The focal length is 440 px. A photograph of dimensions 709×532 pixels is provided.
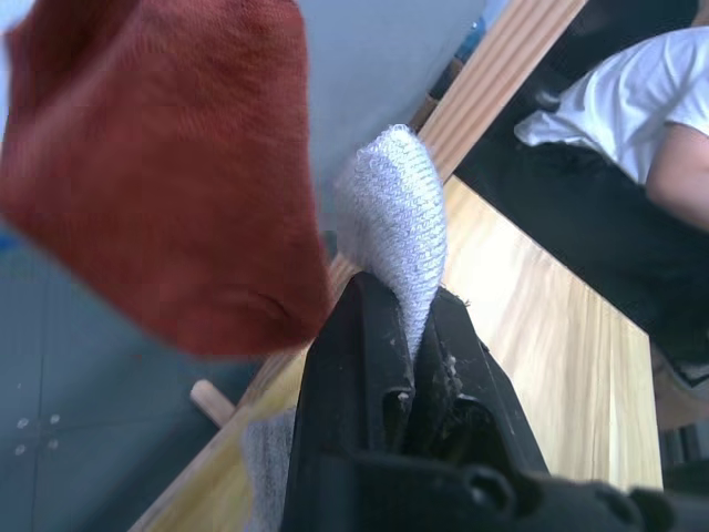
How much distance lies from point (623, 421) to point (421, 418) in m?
0.349

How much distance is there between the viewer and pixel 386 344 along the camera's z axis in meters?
0.064

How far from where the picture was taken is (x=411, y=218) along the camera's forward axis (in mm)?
70

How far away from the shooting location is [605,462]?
298 mm

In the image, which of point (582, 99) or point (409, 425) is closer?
point (409, 425)

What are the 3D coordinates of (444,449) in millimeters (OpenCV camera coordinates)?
(14, 26, 61)

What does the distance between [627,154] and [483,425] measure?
3.184 feet

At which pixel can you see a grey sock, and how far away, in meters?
(398,222), 0.071 meters

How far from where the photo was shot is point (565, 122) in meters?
0.869

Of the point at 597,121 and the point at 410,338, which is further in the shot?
the point at 597,121

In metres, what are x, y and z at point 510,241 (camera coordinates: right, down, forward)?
(0.172, -0.029, 0.459)

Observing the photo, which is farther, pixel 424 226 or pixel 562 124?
pixel 562 124

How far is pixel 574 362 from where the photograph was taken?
13.99 inches

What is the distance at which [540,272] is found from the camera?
434 mm

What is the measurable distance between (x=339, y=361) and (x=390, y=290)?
1.5 cm

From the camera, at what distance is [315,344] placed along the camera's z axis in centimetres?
6.9

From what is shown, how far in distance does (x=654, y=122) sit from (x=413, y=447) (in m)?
0.986

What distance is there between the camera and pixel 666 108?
31.18 inches
